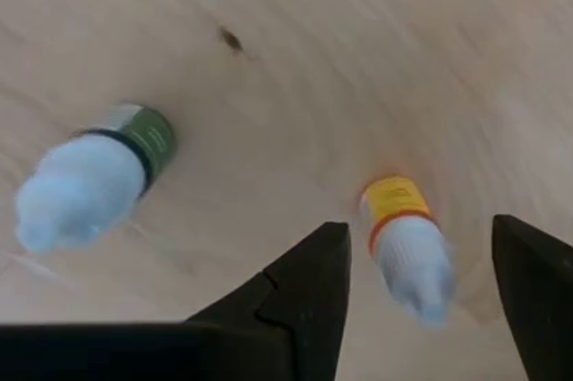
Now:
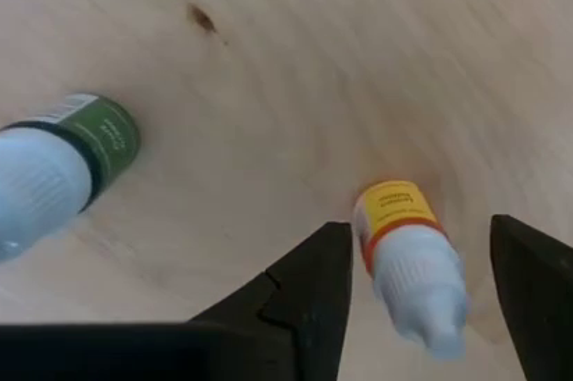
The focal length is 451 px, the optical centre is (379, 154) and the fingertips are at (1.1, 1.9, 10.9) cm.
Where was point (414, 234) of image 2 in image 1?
[410, 223]
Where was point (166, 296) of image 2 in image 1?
[196, 284]
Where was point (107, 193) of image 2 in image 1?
[152, 191]
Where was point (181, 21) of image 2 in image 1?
[213, 42]
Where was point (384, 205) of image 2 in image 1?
[385, 198]
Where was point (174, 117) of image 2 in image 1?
[206, 124]
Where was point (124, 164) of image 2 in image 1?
[164, 165]
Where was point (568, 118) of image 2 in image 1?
[548, 123]
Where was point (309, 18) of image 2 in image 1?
[321, 38]
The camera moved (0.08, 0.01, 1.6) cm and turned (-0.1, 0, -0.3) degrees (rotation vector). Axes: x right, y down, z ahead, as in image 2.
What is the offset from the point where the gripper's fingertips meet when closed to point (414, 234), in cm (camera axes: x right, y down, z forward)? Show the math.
Same point in image 1: (410, 223)
Lens distortion: small, but there's too little parallax to triangulate reliably
Depth ≈ 8.7 cm
Right of the camera = (x − centre x) × depth ÷ focal length = (414 − 379) × 8.7 ÷ 451 = 0.7 cm
Down from the camera = (y − centre y) × depth ÷ focal length = (234 − 154) × 8.7 ÷ 451 = 1.5 cm
Offset = (right, down, depth) − fingertips = (0.7, 1.5, 8.7) − (1.1, 1.9, 10.9) = (-0.4, -0.4, -2.2) cm
Would closing now pinch that exact spot? maybe
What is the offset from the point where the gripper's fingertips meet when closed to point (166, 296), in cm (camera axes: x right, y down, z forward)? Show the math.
Same point in image 1: (196, 284)
Lens distortion: small
With the camera's turn undone = (196, 284) rotated by (0.1, 0, 0.3) degrees = (195, 282)
Shift in x = 195 − 166 = 29 px
Pixels from centre = 195 − 379 = -184 px
Depth = (focal length × move right − pixels from centre × move ahead) ÷ shift = (451 × 0.08 − (-184) × 1.6) ÷ 29 = (36.08 − (-294.4)) ÷ 29 = 330.48 ÷ 29 = 11.4 cm
Right of the camera = (x − centre x) × depth ÷ focal length = (166 − 379) × 11.4 ÷ 451 = -5.4 cm
Down from the camera = (y − centre y) × depth ÷ focal length = (296 − 154) × 11.4 ÷ 451 = 3.6 cm
Offset = (right, down, depth) − fingertips = (-5.4, 3.6, 11.4) − (1.1, 1.9, 10.9) = (-6.5, 1.7, 0.5) cm
Would closing now pinch that exact spot? no
